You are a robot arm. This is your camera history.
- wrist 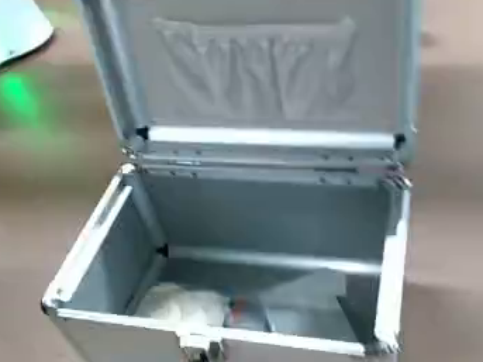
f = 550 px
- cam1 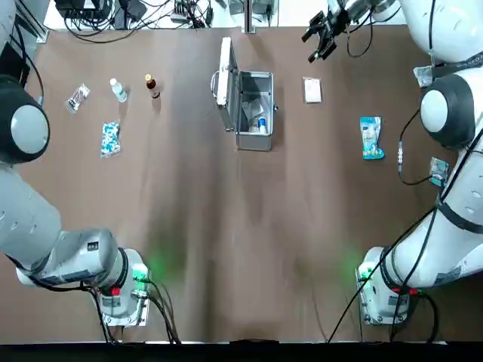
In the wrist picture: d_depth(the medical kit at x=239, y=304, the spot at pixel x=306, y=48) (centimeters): 8.4
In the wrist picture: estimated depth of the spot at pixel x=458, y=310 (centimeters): 45.4
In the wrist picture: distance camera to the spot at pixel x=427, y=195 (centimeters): 55.9
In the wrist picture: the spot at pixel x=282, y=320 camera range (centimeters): 47.1
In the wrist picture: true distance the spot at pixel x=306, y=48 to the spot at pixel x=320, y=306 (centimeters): 22.0
